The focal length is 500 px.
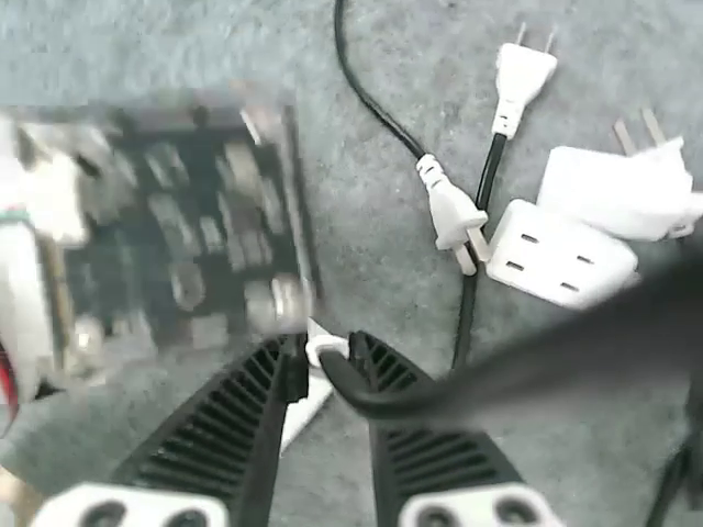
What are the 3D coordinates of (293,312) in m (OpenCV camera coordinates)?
(-0.023, 0.023, 0.215)

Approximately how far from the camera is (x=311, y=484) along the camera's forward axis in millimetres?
207

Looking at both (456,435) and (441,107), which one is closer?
(456,435)

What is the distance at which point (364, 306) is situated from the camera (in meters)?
0.214

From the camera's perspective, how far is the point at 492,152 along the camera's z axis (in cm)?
21.2

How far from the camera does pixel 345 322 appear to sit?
0.214 meters

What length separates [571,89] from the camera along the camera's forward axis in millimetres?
215

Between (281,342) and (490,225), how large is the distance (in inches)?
4.84

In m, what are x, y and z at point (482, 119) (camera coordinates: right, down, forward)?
(0.059, -0.061, 0.218)

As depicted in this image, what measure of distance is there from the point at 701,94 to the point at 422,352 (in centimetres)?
16.0

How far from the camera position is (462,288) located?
210 mm

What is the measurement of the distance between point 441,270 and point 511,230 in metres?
0.035

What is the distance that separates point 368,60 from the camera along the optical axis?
0.226 m

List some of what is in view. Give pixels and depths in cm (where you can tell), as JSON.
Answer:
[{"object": "bare circuit board", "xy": [177, 243]}, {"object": "small white plug", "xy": [326, 349]}, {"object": "white adapter", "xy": [615, 187], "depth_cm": 18.7}, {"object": "white outlet socket", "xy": [560, 256], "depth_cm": 19.0}]

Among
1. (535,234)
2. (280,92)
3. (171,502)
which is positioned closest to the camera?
(171,502)

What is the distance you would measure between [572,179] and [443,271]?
0.201 feet

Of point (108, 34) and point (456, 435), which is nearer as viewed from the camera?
point (456, 435)

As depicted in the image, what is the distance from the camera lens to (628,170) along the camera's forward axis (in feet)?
0.611
